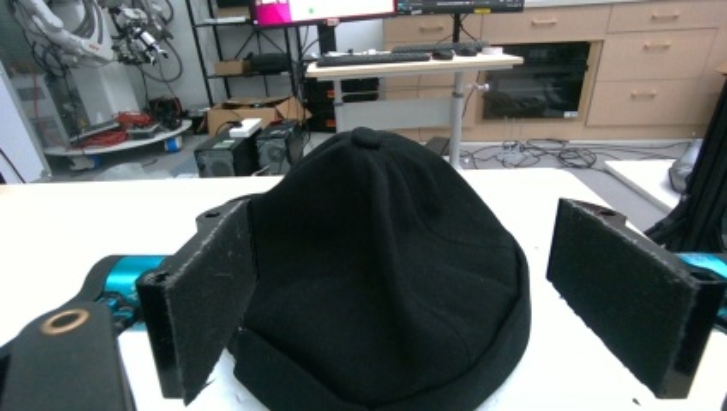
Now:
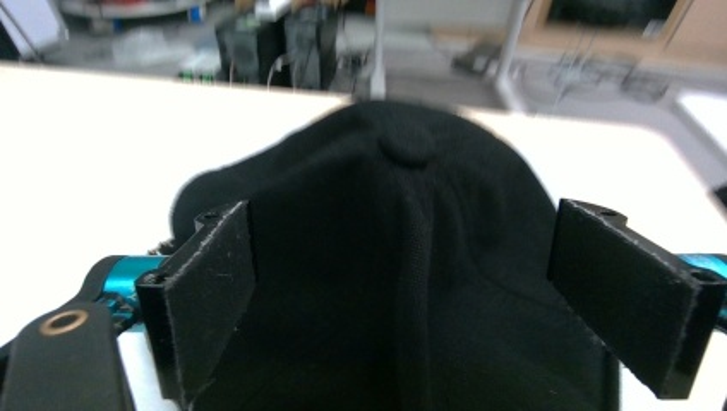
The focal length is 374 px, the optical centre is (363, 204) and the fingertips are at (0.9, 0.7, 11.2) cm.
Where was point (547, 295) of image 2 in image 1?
[477, 241]
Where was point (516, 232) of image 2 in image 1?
[451, 204]
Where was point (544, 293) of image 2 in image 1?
[475, 241]
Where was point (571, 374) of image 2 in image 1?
[495, 275]
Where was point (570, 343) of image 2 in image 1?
[493, 261]
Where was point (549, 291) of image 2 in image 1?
[478, 238]
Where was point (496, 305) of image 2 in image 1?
[443, 247]
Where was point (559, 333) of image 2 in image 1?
[485, 257]
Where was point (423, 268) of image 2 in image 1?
[386, 212]
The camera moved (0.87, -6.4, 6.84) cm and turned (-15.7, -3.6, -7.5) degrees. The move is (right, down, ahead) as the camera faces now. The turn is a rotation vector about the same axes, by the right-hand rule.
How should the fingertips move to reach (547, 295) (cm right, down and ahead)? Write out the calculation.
In image 1: (477, 241)
Lens distortion: small
Corrected for the turn = (477, 241) rotated by (15.7, 3.6, 7.5) degrees = (505, 154)
Shift in y = 154 - 295 = -141 px
Pixels from centre = 154 - 204 = -50 px
Depth = (focal length * move down - pixels from centre * move ahead) / shift = (374 * (-6.4) - (-50) * 6.84) / (-141) = (-2393.6 - (-342)) / (-141) = -2051.6 / (-141) = 14.6 cm
Right of the camera = (x - centre x) * depth / focal length = (547 - 363) * 14.6 / 374 = 7.2 cm
Down from the camera = (y - centre y) * depth / focal length = (295 - 204) * 14.6 / 374 = 3.6 cm
From the fingertips = (right, down, depth) - fingertips = (7.2, 3.6, 14.6) - (0.9, 0.7, 11.2) = (6.3, 2.9, 3.4) cm
Between the fingers? no
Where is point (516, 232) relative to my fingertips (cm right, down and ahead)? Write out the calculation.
In image 1: (451, 204)
Lens distortion: small
Corrected for the turn = (451, 204) rotated by (15.7, 3.6, 7.5) degrees = (486, 112)
Shift in y = 112 - 232 = -120 px
Pixels from centre = 112 - 204 = -92 px
Depth = (focal length * move down - pixels from centre * move ahead) / shift = (374 * (-6.4) - (-92) * 6.84) / (-120) = (-2393.6 - (-629.28)) / (-120) = -1764.32 / (-120) = 14.7 cm
Right of the camera = (x - centre x) * depth / focal length = (516 - 363) * 14.7 / 374 = 6.0 cm
Down from the camera = (y - centre y) * depth / focal length = (232 - 204) * 14.7 / 374 = 1.1 cm
From the fingertips = (right, down, depth) - fingertips = (6.0, 1.1, 14.7) - (0.9, 0.7, 11.2) = (5.1, 0.4, 3.5) cm
Between the fingers? no
